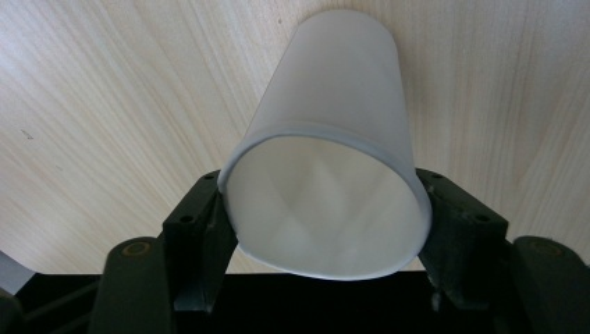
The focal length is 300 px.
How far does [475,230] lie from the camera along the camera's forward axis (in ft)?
0.218

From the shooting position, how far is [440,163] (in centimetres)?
18.5

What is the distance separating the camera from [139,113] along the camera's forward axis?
0.192 meters

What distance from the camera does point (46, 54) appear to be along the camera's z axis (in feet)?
0.569

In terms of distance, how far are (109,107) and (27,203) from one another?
0.568 ft

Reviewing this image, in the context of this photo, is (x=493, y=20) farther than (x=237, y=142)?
No

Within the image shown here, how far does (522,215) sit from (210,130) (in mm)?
216

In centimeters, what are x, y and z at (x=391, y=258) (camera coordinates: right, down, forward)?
(2.8, 2.6, 8.8)

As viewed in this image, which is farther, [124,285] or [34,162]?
[34,162]

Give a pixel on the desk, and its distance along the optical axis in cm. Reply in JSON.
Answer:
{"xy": [105, 105], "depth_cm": 19.1}

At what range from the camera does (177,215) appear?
72 millimetres

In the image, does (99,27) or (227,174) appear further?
(99,27)

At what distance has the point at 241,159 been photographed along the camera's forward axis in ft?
0.267

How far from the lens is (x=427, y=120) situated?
0.549 ft

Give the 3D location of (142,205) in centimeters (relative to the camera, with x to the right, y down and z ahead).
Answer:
(-12.9, 3.2, 25.5)

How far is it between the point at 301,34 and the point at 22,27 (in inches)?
6.36

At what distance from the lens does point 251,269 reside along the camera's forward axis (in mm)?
301

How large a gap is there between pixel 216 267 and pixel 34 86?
7.83 inches
